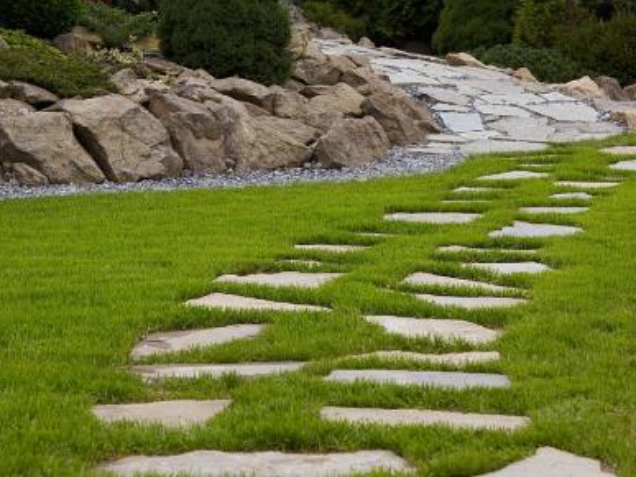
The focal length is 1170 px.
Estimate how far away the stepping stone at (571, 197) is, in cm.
896.9
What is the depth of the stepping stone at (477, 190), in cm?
945.3
